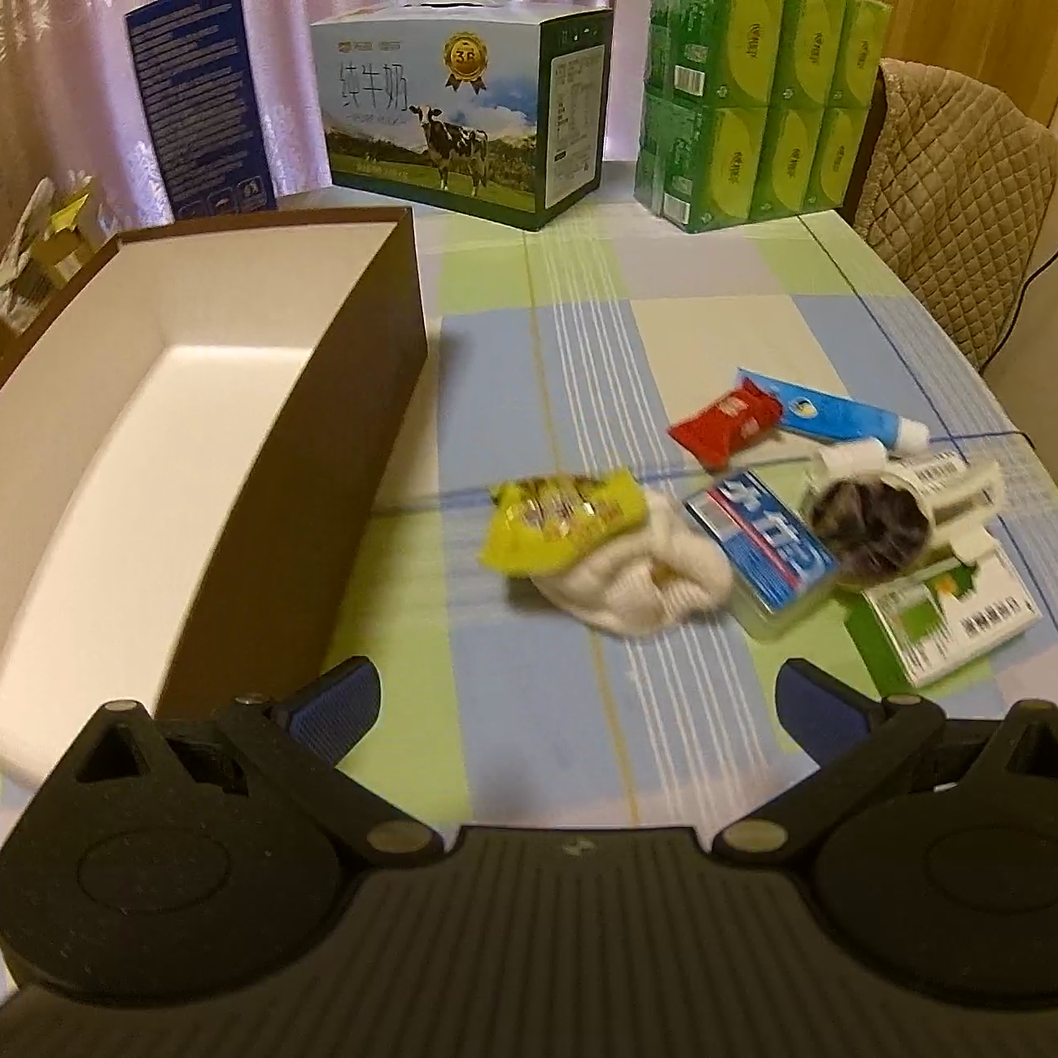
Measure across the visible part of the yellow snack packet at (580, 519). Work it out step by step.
Real size ≈ 7.4 cm
Endpoints: (487, 534), (646, 510)
Apparent size = √((646 - 487)² + (534 - 510)²) = 161 px
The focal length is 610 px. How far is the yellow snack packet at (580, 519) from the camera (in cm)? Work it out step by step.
Depth = focal length × real size / apparent size = 610 × 7.4 / 161 = 28.0 cm
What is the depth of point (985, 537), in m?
0.301
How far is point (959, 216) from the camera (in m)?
0.667
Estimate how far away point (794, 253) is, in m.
0.524
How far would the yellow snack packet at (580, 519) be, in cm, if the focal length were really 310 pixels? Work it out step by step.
Depth = focal length × real size / apparent size = 310 × 7.4 / 161 = 14.2 cm
